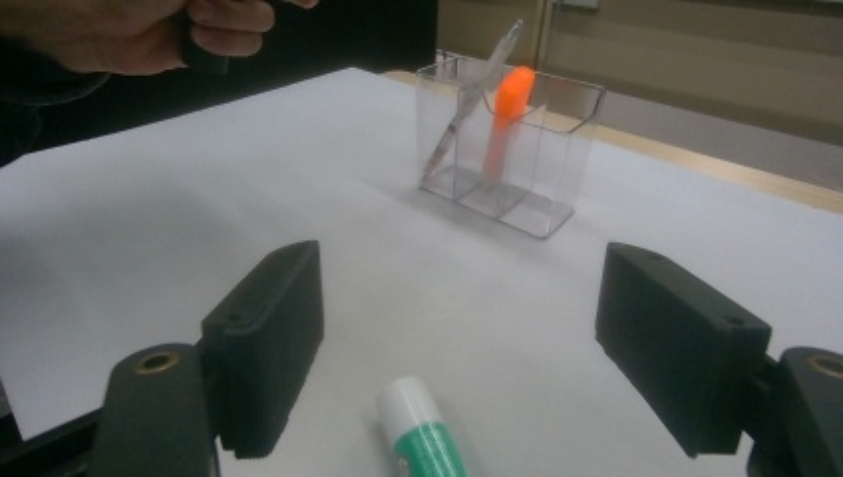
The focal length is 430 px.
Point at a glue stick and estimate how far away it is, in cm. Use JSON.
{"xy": [420, 440], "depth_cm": 17.6}
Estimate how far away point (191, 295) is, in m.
0.277
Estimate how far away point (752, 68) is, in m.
1.352
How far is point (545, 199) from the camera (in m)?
0.307
